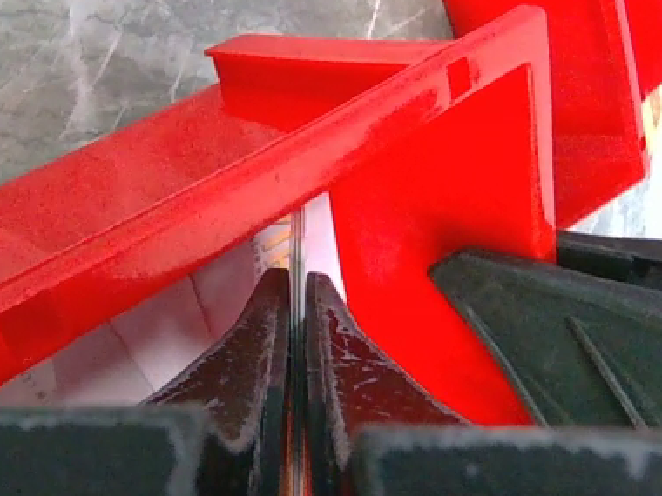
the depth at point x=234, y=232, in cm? 10.5 cm.
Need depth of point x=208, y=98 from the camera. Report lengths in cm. 17.5 cm.
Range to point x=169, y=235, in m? 0.097 m.
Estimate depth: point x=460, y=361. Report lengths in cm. 20.2 cm.
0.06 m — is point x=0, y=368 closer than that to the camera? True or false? False.
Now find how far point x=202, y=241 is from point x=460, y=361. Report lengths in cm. 12.0 cm.
